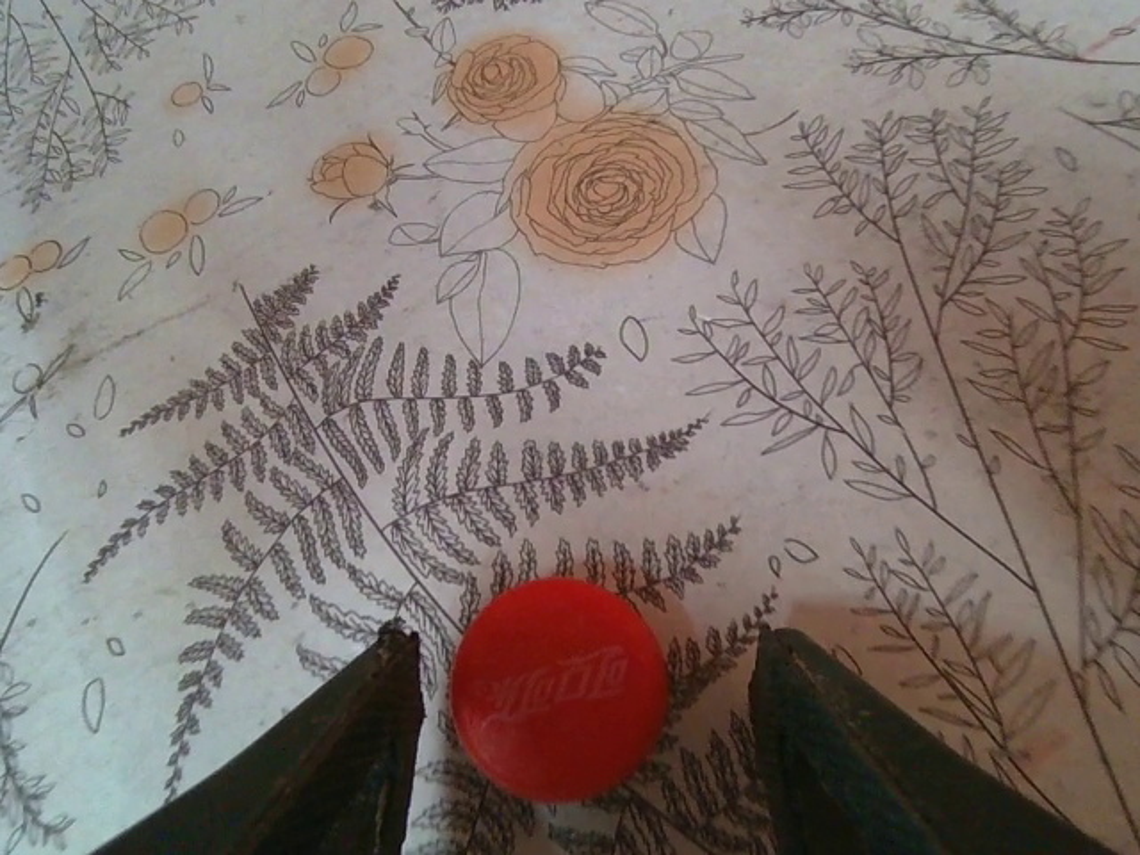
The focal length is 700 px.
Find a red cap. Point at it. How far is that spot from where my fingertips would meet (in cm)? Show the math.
Where the fingertips would meet: pixel (587, 666), depth ≈ 9.6 cm
Red cap: pixel (556, 684), depth ≈ 9.1 cm
Ahead = object depth - fingertip depth = 9.1 - 9.6 = -0.5 cm
Right of the fingertips ≈ -0.4 cm
Down from the fingertips ≈ 0.1 cm
Total distance = sqrt(ahead^2 + right^2 + down^2) = sqrt((-0.5)^2 + (-0.4)^2 + 0.1^2) = 0.6 cm
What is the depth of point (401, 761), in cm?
8.7
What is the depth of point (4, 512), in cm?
13.2
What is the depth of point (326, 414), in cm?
12.9
